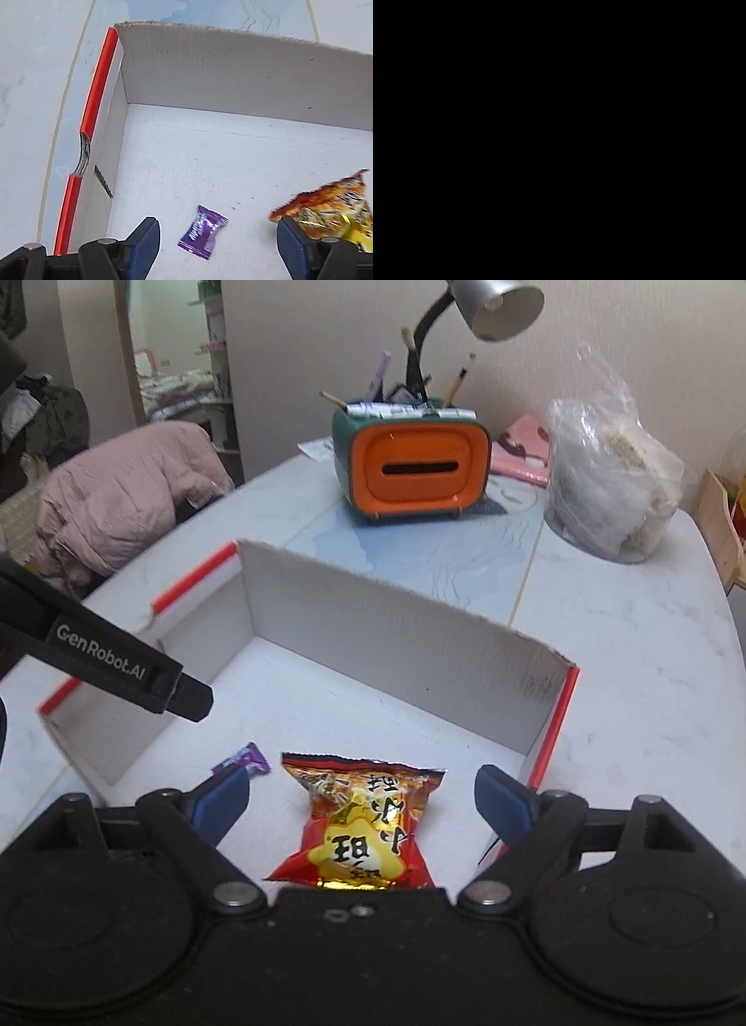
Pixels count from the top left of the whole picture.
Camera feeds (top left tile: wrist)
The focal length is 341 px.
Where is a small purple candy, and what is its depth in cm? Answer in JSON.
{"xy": [203, 230], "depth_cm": 27.8}
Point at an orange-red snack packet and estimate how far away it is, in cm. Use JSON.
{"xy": [336, 211], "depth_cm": 24.1}
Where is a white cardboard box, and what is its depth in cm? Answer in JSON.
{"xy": [249, 154], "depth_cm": 32.2}
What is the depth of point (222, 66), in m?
0.278
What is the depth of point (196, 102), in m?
0.324
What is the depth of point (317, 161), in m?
0.328
